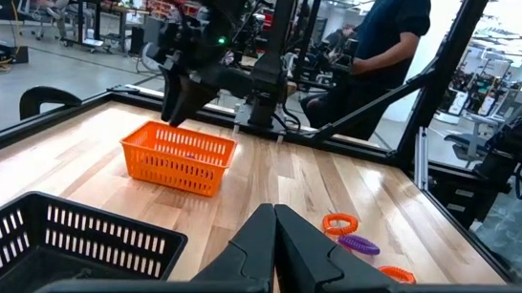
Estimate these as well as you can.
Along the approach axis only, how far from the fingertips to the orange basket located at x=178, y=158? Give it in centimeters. 30.0 centimeters
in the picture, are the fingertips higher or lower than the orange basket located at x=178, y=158 lower
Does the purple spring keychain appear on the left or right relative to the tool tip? right
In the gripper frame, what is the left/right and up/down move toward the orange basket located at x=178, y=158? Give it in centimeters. left by 10.8 centimeters, down by 7.7 centimeters
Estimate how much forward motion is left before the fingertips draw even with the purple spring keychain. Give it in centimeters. 24.1 centimeters
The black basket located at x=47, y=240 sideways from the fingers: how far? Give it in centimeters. left by 20.4 centimeters
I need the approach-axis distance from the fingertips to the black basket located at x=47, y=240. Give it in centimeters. 15.4 centimeters
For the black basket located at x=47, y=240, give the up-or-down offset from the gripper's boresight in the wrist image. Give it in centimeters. down by 11.0 centimeters
